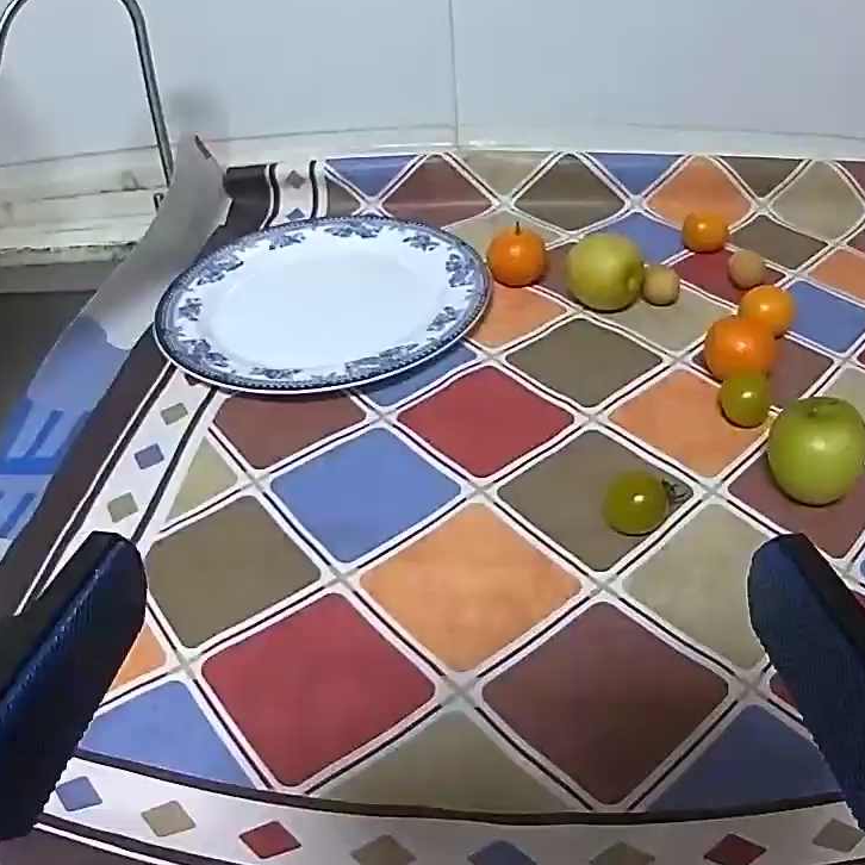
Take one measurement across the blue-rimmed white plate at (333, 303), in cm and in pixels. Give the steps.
Physical size ≈ 22.0 cm
Edge pixels: (155, 325), (489, 285)
Size in pixels = √((489 − 155)² + (325 − 285)²) = 336 px
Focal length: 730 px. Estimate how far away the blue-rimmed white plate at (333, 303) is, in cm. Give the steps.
Distance = focal length × physical size / size in pixels = 730 × 22.0 / 336 = 47.8 cm
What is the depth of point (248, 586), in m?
0.294
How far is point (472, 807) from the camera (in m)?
0.208
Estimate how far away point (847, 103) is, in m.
0.561
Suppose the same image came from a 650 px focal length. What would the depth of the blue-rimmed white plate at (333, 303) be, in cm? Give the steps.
Distance = focal length × physical size / size in pixels = 650 × 22.0 / 336 = 42.6 cm
